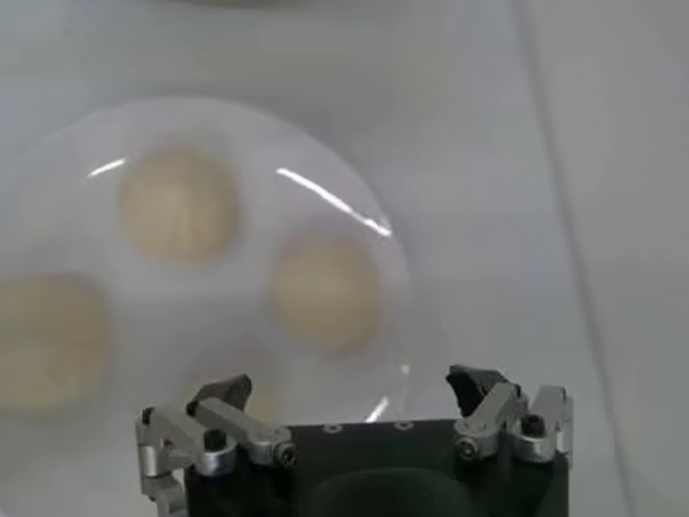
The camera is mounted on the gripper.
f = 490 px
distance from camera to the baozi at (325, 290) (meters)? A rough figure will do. 0.38 m.
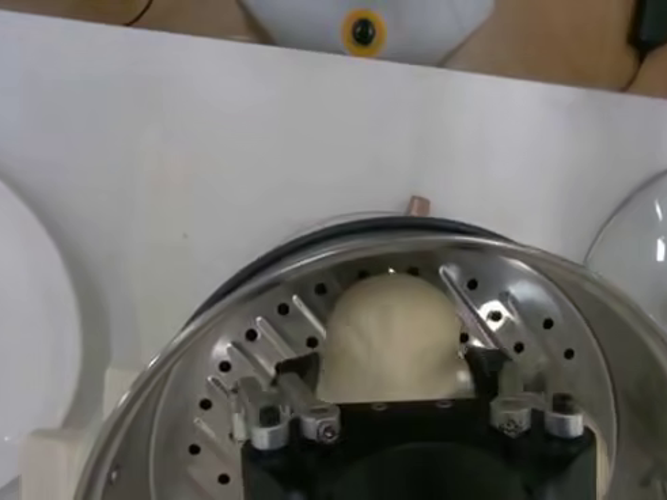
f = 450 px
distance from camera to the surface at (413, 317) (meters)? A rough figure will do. 0.24 m.
